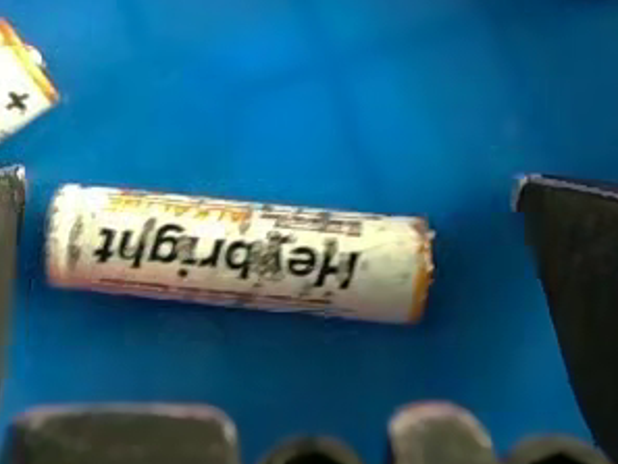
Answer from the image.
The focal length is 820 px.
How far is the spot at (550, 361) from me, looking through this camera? 11.0 cm
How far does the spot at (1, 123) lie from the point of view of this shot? 10.4 cm
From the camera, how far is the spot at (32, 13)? 11.4 cm
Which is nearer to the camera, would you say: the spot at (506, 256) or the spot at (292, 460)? the spot at (292, 460)
